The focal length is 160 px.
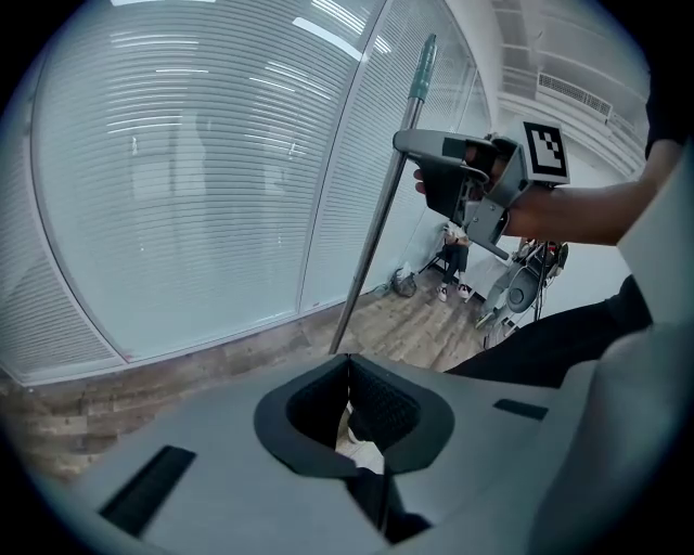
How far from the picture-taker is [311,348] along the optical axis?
0.82 m

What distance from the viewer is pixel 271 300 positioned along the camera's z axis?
31.27 inches

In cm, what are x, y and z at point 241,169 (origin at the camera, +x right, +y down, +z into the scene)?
(-31.8, -32.3, 38.8)

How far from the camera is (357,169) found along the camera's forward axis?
0.65m

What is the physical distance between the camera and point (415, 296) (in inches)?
61.93

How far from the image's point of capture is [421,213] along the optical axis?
4.113ft

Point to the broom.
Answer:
[380, 216]

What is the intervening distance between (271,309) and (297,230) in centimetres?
44.9

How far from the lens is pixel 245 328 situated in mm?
744

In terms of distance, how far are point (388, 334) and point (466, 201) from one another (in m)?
1.05

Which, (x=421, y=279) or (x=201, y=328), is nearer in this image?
(x=201, y=328)

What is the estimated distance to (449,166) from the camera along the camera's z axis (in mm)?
131

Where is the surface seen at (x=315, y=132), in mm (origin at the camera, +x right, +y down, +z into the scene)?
(-110, -496, 449)

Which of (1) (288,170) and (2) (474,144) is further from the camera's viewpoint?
(1) (288,170)

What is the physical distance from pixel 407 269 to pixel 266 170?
1389mm

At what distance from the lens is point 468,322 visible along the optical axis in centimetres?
147.7

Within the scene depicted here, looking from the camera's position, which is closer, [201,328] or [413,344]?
[201,328]

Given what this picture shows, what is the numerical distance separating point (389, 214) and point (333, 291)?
0.63m
